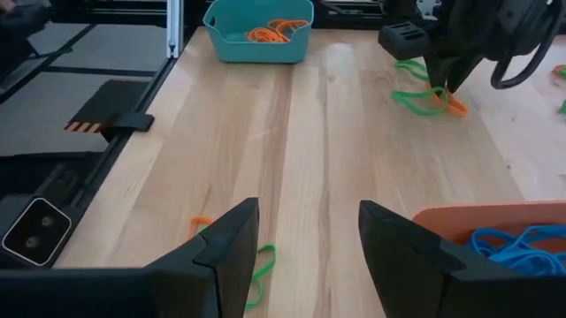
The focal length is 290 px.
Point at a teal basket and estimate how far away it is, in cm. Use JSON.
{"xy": [234, 17], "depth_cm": 46.1}
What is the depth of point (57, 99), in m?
1.711
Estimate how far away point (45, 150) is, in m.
1.434
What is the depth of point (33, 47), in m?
2.037
